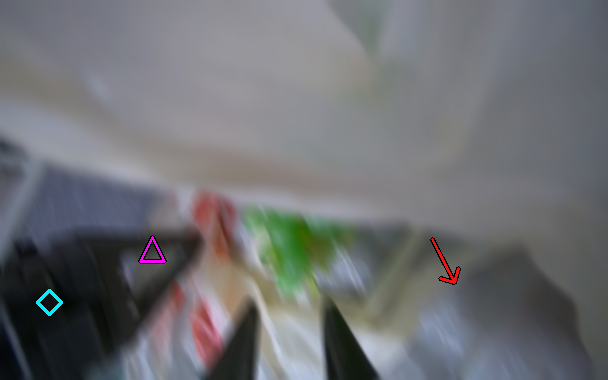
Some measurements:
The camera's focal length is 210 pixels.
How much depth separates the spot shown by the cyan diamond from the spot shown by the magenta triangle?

2.0 in.

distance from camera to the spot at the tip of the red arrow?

5.2 in.

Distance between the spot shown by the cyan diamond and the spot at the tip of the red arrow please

8.2 in.

